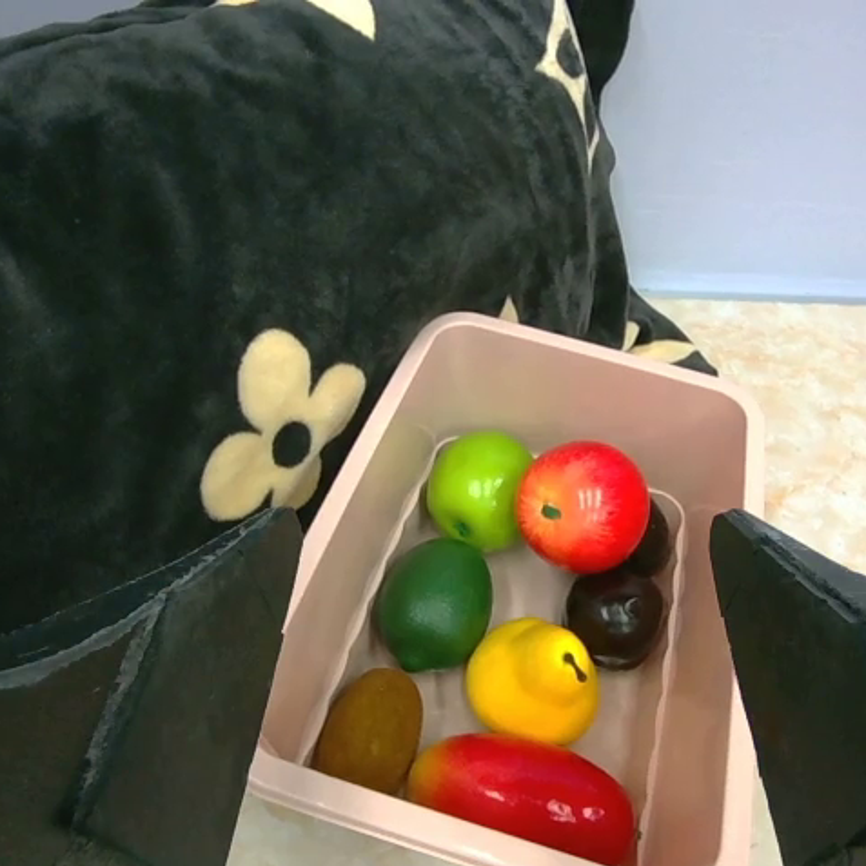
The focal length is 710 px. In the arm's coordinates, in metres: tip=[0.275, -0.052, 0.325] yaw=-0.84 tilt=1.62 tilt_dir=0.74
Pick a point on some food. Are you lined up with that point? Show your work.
Food: pixel (534, 790)
Going straight down, the gripper lands at: (447, 864)
Gap right in the picture ≈ 0.038 m
Gap up in the picture ≈ 0.018 m
Picture right, in the arm's axes = (cos(yaw), sin(yaw)) = (cos(-0.84), sin(-0.84)) = (0.667, -0.745)
Picture up, in the arm's axes = (-sin(yaw), cos(yaw)) = (0.745, 0.667)
Move = gap right × picture right + gap up × picture up = 0.038 × (0.667, -0.745) + 0.018 × (0.745, 0.667) = (0.039, -0.016) m
Goal = tip + move = (0.275, -0.052) + (0.039, -0.016) = (0.314, -0.068) m
Distance to move = √(0.039² + (-0.016)²) = 0.042 m
Lined up (within 0.02 m)? 0.042 ≥ 0.02, so no
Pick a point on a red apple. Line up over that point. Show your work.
Red apple: pixel (583, 498)
Going straight down, the gripper lands at: (447, 864)
Gap right in the picture ≈ 0.061 m
Gap up in the picture ≈ 0.160 m
Picture right, in the arm's axes = (cos(yaw), sin(yaw)) = (cos(-0.84), sin(-0.84)) = (0.667, -0.745)
Picture up, in the arm's axes = (-sin(yaw), cos(yaw)) = (0.745, 0.667)
Move = gap right × picture right + gap up × picture up = 0.061 × (0.667, -0.745) + 0.160 × (0.745, 0.667) = (0.160, 0.061) m
Goal = tip + move = (0.275, -0.052) + (0.160, 0.061) = (0.435, 0.009) m
Distance to move = √(0.160² + 0.061²) = 0.171 m
Already lined up (within 0.02 m)? 0.171 ≥ 0.02, so no
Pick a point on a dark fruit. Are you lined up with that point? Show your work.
Dark fruit: pixel (614, 609)
Going straight down, the gripper lands at: (447, 864)
Gap right in the picture ≈ 0.089 m
Gap up in the picture ≈ 0.126 m
Picture right, in the arm's axes = (cos(yaw), sin(yaw)) = (cos(-0.84), sin(-0.84)) = (0.667, -0.745)
Picture up, in the arm's axes = (-sin(yaw), cos(yaw)) = (0.745, 0.667)
Move = gap right × picture right + gap up × picture up = 0.089 × (0.667, -0.745) + 0.126 × (0.745, 0.667) = (0.153, 0.018) m
Goal = tip + move = (0.275, -0.052) + (0.153, 0.018) = (0.428, -0.034) m
Distance to move = √(0.153² + 0.018²) = 0.154 m
Lined up (within 0.02 m)? 0.154 ≥ 0.02, so no
